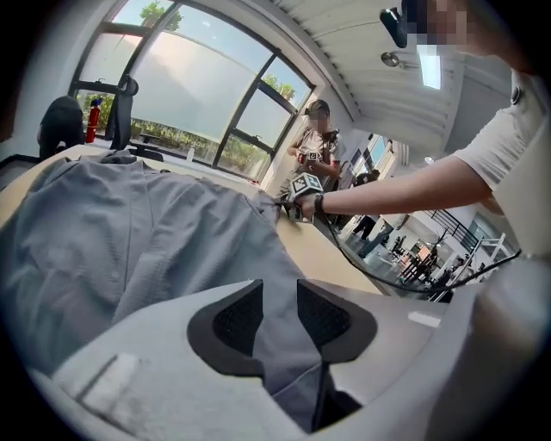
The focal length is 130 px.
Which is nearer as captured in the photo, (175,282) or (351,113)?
(175,282)

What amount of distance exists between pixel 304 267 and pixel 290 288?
0.125m

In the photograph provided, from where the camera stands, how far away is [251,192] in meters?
0.574

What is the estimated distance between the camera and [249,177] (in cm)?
233.9

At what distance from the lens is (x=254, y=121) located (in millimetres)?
1756

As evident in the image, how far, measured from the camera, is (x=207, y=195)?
0.285 meters

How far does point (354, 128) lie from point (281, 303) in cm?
358.3

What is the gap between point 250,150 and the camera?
2.039 m

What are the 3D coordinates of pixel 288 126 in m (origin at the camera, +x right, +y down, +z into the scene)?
(0.203, -1.621, 2.018)

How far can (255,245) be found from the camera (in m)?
0.245

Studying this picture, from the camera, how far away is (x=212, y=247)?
18.6 cm

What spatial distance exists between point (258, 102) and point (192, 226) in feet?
7.436

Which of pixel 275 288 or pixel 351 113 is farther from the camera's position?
pixel 351 113

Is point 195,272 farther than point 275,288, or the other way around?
point 275,288

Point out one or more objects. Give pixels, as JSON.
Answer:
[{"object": "fabric", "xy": [130, 233]}]

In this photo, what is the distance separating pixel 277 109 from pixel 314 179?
2140 mm

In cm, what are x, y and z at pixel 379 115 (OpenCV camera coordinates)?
(199.4, -199.8, 175.0)

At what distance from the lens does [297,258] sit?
334mm
